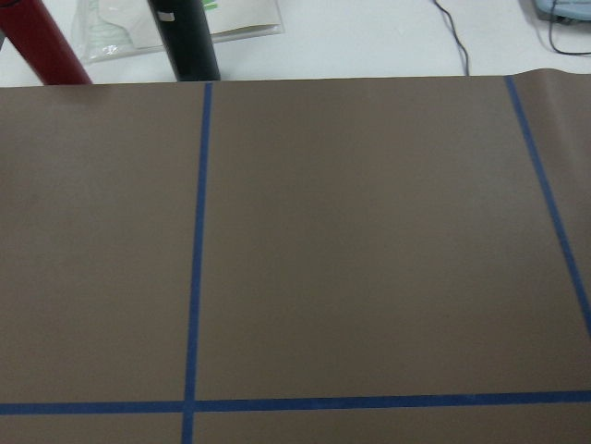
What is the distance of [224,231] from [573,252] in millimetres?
387

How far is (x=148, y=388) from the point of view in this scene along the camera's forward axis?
41.1 centimetres

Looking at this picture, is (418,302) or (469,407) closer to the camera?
(469,407)

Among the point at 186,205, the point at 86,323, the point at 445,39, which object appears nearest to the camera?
the point at 86,323

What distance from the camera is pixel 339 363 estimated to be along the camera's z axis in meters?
0.421

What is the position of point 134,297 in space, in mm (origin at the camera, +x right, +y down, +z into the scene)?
(-168, 76, 448)

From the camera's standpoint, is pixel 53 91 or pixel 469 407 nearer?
pixel 469 407

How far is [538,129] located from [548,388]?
31.2 centimetres

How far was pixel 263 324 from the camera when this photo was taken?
0.437 m

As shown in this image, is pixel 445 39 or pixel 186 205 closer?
pixel 186 205

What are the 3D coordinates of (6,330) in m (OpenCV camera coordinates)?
(-0.293, 0.107, 0.433)

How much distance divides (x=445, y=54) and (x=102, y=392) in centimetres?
71.2

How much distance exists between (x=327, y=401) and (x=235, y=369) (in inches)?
3.69

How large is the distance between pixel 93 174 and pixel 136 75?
0.900 feet

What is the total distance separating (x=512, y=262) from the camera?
18.38 inches

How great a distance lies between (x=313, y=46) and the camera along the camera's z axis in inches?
29.19

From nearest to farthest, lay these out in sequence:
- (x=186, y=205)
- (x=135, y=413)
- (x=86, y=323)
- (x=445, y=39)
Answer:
(x=135, y=413)
(x=86, y=323)
(x=186, y=205)
(x=445, y=39)

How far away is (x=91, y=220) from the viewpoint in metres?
0.484

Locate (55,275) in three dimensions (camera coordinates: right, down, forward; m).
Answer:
(-0.256, 0.054, 0.458)

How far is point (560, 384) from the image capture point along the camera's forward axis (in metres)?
0.414

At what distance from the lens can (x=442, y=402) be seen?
0.407 m

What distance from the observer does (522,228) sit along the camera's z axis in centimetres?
48.4

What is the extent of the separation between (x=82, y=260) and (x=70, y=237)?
0.108 feet
